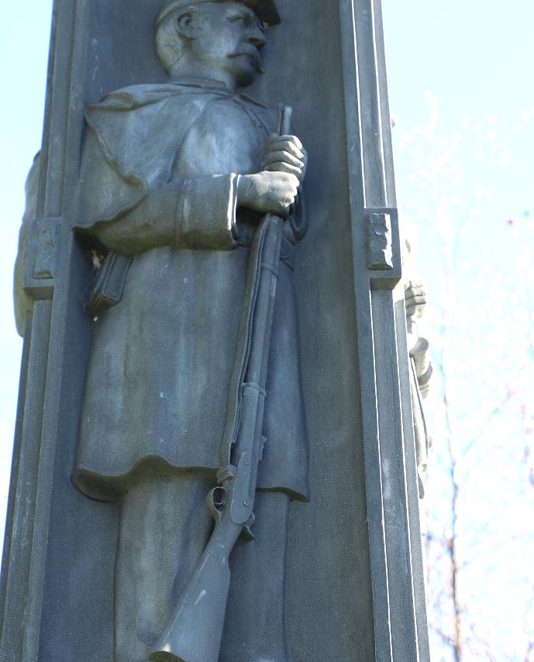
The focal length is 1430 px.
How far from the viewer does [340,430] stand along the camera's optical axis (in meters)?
6.36

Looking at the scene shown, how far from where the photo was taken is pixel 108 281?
668 centimetres

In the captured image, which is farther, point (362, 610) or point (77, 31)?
point (77, 31)

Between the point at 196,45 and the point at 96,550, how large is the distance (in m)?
2.90

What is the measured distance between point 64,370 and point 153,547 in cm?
99

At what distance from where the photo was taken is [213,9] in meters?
7.69

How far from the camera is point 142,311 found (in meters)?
6.49

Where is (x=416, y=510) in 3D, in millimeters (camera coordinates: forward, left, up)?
(6168, -645, -775)

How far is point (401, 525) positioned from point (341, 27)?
2816 mm

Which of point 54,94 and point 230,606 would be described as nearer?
point 230,606

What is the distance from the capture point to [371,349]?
20.9 feet

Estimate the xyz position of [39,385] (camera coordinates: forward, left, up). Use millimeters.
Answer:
(6389, 1026, -246)

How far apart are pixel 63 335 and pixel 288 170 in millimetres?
1331

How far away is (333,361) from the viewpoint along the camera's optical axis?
6546mm

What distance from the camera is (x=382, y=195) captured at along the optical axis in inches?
269

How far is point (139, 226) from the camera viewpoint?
21.9 ft

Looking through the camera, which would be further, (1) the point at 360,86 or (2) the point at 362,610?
(1) the point at 360,86

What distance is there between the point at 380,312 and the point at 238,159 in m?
1.09

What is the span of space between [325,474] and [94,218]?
1.66 metres

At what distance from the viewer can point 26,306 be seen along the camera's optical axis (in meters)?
6.89

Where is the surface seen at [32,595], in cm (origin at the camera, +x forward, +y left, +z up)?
(588, 97, -110)
